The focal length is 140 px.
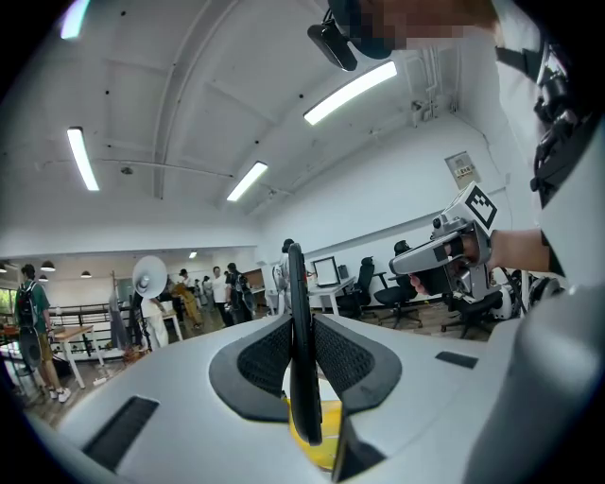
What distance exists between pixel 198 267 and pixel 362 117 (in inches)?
288.96

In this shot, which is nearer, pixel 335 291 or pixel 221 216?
pixel 335 291

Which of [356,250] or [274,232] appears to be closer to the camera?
[356,250]

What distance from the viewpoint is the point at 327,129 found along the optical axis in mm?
2081

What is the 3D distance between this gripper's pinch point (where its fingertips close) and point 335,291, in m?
2.140

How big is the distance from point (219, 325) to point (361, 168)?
199.15 inches

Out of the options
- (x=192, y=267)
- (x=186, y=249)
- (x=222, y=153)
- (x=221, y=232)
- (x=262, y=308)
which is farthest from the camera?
(x=192, y=267)

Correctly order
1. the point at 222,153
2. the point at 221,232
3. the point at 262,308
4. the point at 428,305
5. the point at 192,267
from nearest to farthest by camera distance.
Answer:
the point at 428,305 → the point at 222,153 → the point at 221,232 → the point at 262,308 → the point at 192,267

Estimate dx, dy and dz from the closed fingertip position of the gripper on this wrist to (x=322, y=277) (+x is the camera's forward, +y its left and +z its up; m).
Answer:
(2.185, -0.332, -0.478)

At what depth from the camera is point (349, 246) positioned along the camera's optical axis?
2819 mm

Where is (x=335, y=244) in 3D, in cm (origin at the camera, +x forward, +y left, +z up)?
(290.8, -68.4, 1.6)

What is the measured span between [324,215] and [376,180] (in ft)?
4.085

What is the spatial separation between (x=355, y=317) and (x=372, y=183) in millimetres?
2449

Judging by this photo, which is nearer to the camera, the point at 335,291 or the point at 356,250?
the point at 335,291

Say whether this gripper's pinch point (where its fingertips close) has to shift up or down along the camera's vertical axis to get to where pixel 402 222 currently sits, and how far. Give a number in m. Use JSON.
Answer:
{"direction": "up", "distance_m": 0.433}

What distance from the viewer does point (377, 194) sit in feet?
7.611

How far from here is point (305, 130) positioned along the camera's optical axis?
2.058m

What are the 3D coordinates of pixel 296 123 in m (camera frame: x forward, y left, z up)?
(1.894, 0.092, 1.970)

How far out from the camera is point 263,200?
11.848 ft

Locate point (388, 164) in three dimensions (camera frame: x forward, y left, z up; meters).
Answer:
(2.135, -1.561, 1.462)

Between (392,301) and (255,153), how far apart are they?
3.316 meters

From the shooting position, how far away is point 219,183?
9.558ft

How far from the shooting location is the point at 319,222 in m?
3.094

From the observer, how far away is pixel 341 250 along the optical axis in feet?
9.590

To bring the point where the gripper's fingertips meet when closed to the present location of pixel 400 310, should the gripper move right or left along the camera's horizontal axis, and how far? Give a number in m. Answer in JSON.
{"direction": "right", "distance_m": 1.443}

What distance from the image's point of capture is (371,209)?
95.10 inches

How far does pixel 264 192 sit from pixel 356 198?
7.875 feet
